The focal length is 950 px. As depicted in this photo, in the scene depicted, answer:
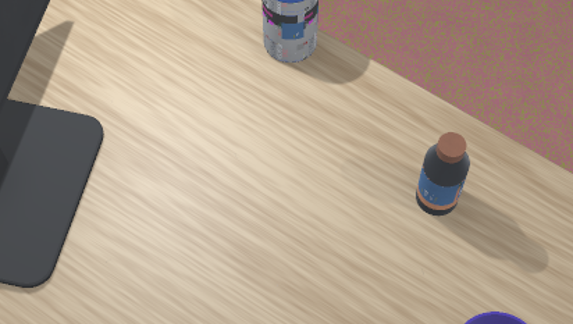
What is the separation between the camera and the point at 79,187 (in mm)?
1077

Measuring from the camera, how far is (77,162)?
109.3 centimetres

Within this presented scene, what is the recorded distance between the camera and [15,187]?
3.537 feet

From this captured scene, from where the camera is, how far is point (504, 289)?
3.355ft

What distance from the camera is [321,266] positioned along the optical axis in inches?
40.87

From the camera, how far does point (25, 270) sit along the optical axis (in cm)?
102.8

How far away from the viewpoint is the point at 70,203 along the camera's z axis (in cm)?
106.7
